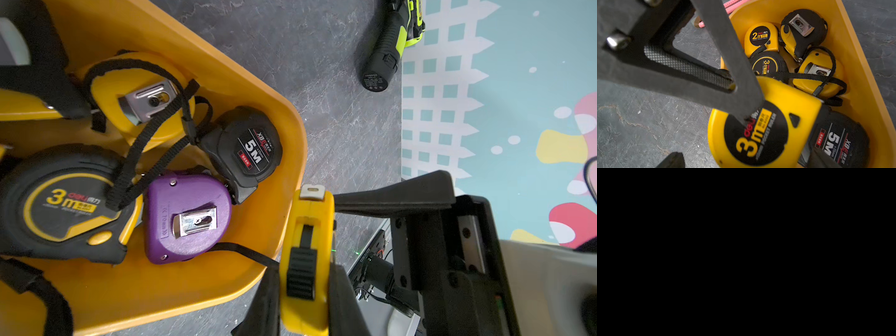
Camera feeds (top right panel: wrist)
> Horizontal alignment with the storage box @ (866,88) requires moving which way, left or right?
Right
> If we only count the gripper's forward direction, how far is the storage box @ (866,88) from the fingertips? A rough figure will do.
0.07 metres
